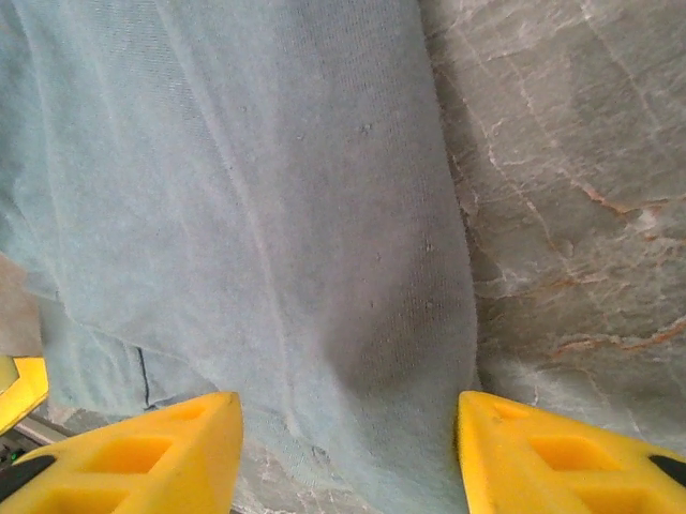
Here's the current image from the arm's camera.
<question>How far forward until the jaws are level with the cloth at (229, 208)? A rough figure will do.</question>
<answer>That'd be 47 millimetres.</answer>
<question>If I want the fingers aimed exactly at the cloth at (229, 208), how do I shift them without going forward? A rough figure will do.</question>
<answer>Adjust 35 millimetres left and 31 millimetres up.</answer>
